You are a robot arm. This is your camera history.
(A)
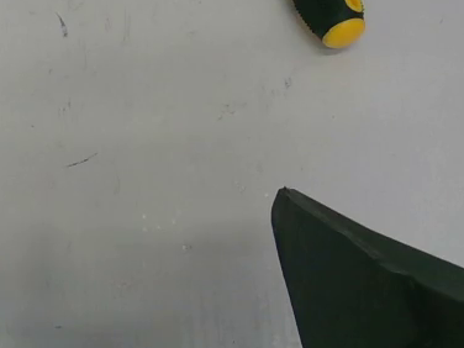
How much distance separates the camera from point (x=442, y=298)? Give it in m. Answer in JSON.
{"estimate_m": 0.083}
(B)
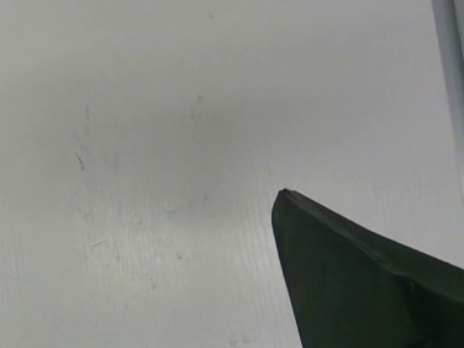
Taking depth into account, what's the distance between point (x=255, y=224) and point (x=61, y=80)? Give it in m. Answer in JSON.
{"estimate_m": 0.199}
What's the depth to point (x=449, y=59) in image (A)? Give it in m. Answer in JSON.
{"estimate_m": 0.254}
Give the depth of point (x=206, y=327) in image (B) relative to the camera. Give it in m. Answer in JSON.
{"estimate_m": 0.436}
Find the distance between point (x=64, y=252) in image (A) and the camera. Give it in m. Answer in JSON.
{"estimate_m": 0.206}
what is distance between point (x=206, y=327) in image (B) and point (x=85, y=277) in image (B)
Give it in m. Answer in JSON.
{"estimate_m": 0.105}
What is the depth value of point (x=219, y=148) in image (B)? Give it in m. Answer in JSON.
{"estimate_m": 0.435}
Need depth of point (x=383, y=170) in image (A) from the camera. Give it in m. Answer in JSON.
{"estimate_m": 0.233}
